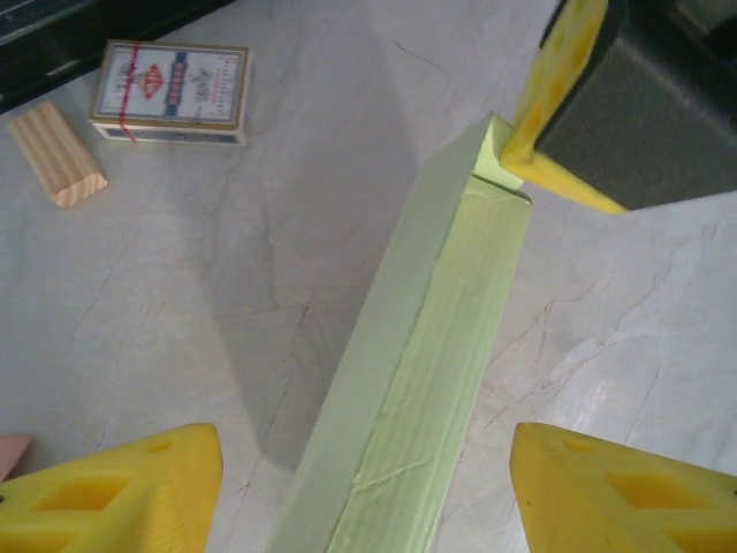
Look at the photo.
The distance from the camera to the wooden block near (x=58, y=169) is 0.257 metres.
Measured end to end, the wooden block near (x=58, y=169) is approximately 0.062 metres.
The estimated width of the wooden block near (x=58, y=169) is 0.031 metres.
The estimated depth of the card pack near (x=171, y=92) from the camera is 0.268 metres.
